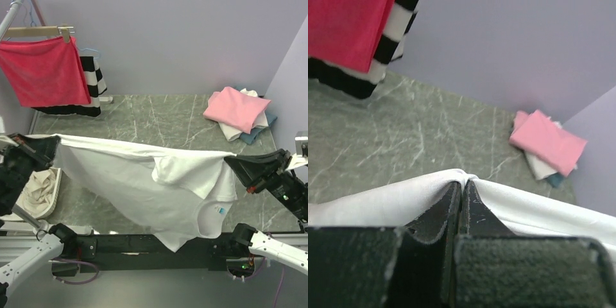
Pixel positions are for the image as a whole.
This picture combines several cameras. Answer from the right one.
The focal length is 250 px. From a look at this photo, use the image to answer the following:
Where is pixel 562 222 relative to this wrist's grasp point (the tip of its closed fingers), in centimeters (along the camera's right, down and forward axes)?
(7.5, 3.4, 3.8)

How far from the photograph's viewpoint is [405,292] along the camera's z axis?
0.135 ft

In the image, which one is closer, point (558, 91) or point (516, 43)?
point (516, 43)

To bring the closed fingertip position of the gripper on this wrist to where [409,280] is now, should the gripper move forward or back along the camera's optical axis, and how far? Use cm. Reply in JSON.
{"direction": "back", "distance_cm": 10.6}

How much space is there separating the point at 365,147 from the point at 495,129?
464 mm

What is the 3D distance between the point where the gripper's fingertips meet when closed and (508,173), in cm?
69.4

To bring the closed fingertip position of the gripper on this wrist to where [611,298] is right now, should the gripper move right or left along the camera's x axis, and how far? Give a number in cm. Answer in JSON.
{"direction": "right", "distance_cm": 1.6}

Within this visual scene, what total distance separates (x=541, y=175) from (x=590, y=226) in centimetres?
67.6

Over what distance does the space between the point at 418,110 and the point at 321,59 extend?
29.6 centimetres

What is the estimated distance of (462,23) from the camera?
0.668 metres

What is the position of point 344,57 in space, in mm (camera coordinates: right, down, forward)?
(-223, -184, 487)

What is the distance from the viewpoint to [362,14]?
42.7cm

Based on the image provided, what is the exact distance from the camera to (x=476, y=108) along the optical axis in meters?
0.904

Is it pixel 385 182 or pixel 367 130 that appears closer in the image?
pixel 385 182

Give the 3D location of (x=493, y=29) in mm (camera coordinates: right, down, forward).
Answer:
(88, -346, 690)

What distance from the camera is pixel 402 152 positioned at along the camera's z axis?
657mm

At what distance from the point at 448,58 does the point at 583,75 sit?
48.6cm

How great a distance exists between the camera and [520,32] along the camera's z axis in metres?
0.705

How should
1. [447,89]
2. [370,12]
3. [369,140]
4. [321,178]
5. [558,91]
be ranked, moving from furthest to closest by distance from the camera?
1. [558,91]
2. [447,89]
3. [369,140]
4. [321,178]
5. [370,12]

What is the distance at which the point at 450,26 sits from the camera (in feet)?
2.206

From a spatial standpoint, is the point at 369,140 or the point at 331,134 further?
the point at 369,140

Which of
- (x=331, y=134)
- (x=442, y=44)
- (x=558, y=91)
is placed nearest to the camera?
(x=331, y=134)

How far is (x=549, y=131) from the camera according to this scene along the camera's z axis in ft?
2.940

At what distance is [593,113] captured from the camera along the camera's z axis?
99.0 cm

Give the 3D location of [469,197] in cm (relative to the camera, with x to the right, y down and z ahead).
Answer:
(0.3, 2.0, 11.2)

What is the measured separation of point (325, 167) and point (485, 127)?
51.4 centimetres

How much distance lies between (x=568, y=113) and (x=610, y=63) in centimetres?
26.8
